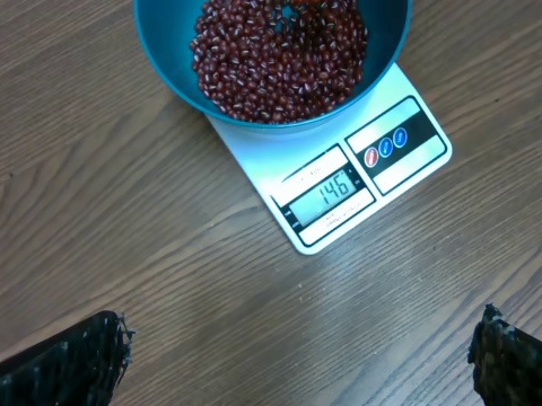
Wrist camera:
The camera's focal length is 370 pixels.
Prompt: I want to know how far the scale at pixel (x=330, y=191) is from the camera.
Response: 28.6 centimeters

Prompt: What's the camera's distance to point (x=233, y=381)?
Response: 29.1 centimeters

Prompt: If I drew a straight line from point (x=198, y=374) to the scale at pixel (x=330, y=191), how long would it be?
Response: 17.9 centimeters

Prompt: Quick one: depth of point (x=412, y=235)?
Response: 29.4 centimeters

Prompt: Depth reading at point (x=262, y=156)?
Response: 29.0 centimeters

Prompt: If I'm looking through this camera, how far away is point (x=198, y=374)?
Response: 29.3 centimeters

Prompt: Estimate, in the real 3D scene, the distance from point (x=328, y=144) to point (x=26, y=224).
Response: 25.8 centimeters

